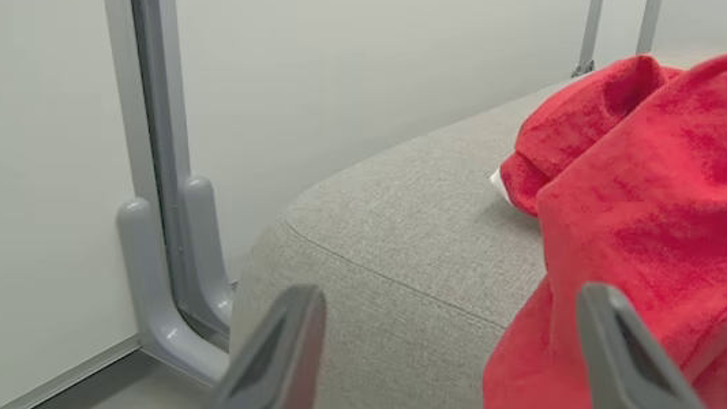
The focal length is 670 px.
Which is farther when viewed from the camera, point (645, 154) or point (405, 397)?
point (405, 397)

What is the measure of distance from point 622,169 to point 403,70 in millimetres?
839

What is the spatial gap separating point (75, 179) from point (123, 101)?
8.7cm

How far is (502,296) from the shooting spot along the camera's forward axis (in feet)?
1.275

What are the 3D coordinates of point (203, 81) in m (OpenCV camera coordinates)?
(-0.167, -0.131, 0.762)

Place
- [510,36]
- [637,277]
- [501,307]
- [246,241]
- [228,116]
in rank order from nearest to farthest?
[637,277] < [501,307] < [228,116] < [246,241] < [510,36]

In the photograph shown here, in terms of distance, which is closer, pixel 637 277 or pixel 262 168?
pixel 637 277

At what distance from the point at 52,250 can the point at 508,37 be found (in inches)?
32.75

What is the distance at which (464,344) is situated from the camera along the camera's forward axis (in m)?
0.383

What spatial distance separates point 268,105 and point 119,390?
0.381 metres

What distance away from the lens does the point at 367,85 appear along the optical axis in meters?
0.962

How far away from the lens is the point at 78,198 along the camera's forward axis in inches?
27.15

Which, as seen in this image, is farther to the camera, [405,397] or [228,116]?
[228,116]

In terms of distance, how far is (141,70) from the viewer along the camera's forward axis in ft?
2.352

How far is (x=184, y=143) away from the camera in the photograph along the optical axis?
2.516 feet

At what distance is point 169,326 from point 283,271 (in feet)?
1.191

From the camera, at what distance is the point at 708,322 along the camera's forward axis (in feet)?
0.533

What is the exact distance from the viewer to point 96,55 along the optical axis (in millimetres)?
664

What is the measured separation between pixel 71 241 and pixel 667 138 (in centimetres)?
63.0

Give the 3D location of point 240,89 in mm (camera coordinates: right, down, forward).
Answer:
(-135, -130, 802)

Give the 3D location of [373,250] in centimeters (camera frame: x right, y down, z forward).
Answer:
(0.8, 3.1, 45.1)

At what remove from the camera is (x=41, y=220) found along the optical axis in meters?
0.666

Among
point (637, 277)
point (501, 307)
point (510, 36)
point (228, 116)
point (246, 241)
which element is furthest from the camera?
point (510, 36)
